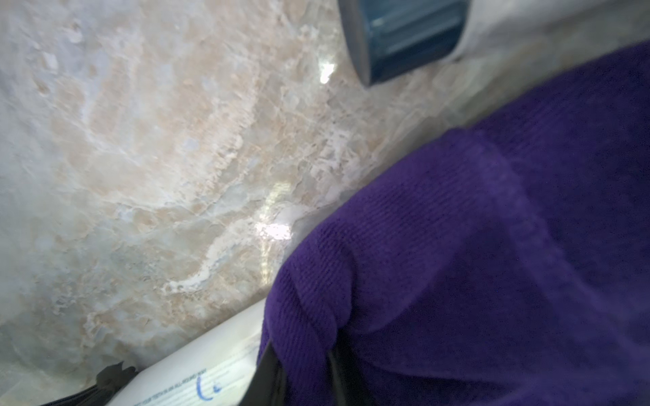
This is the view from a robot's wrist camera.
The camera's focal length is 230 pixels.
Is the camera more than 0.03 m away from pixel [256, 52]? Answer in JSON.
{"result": true}

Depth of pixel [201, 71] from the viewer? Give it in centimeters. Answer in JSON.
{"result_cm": 8.1}

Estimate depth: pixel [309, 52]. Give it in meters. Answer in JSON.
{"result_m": 0.073}

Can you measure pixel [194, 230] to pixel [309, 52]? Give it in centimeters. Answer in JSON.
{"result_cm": 8.5}

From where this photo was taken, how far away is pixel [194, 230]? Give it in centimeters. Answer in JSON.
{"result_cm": 10.5}

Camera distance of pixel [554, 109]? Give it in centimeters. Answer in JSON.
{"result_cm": 6.7}

